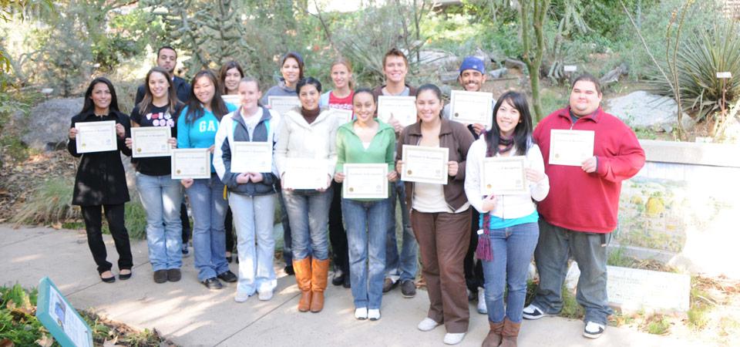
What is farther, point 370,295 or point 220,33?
point 220,33

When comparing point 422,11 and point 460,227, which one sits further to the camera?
point 422,11

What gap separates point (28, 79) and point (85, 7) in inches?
74.9

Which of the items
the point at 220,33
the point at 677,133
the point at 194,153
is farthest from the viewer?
the point at 220,33

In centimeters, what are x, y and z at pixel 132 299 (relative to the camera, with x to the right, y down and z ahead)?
(-212, 112, 538)

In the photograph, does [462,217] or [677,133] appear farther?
[677,133]

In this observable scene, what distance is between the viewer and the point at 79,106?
10.8m

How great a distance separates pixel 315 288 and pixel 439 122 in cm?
178

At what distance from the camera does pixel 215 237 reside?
224 inches

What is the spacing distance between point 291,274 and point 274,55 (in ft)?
17.6

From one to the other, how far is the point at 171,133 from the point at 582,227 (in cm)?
366

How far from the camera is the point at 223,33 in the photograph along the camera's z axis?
8953mm

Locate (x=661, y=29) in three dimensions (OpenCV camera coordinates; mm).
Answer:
(5819, -2867, 12055)

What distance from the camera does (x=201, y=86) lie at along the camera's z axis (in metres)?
5.38

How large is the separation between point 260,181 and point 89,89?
6.10 feet

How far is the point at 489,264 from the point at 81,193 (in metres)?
3.77

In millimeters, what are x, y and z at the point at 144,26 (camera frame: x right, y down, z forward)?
(-4348, -2832, 11656)

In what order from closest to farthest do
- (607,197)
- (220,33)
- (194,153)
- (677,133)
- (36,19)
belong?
(607,197) → (194,153) → (677,133) → (220,33) → (36,19)

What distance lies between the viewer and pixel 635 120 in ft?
29.7

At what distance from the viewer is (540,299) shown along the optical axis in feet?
15.7

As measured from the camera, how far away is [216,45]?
9.07 m

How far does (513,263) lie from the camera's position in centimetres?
414

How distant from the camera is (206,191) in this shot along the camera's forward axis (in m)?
5.55
